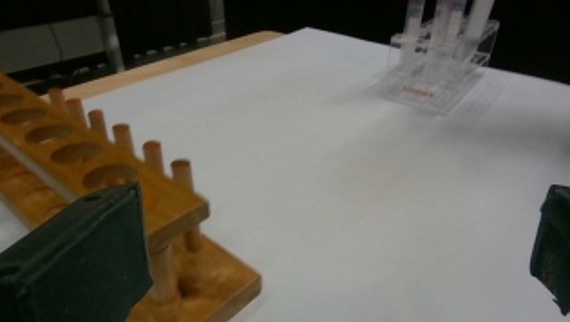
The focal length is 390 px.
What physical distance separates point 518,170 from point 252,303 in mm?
267

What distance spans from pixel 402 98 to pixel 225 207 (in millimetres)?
270

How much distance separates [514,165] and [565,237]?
1.032 ft

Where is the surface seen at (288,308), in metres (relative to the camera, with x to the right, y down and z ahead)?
(0.002, 0.083, 0.218)

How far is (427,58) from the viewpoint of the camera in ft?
1.433

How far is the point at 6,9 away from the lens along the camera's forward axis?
5.367 feet

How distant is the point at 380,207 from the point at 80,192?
0.206 metres

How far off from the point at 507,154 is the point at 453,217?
12.7 cm

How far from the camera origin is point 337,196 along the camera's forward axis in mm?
307

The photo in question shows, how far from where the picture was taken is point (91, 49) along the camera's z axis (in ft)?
5.845

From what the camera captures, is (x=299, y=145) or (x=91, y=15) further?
(x=91, y=15)

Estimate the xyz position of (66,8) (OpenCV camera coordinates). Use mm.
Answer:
(-957, -668, 1797)

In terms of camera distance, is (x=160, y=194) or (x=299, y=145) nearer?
(x=160, y=194)

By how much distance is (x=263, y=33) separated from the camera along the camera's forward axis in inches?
30.73

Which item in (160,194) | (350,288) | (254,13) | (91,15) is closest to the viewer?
(160,194)

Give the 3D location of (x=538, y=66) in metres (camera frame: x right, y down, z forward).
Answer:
(0.626, -0.234, 0.951)

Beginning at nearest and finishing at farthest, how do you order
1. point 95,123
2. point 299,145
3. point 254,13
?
point 95,123 → point 299,145 → point 254,13

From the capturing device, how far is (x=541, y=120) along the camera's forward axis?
429mm

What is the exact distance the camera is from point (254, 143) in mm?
376

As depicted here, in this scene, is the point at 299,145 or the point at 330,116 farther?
the point at 330,116

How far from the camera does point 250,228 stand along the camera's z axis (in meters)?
0.275

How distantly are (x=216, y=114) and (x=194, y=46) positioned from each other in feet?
7.945

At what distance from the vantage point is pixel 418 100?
0.449m
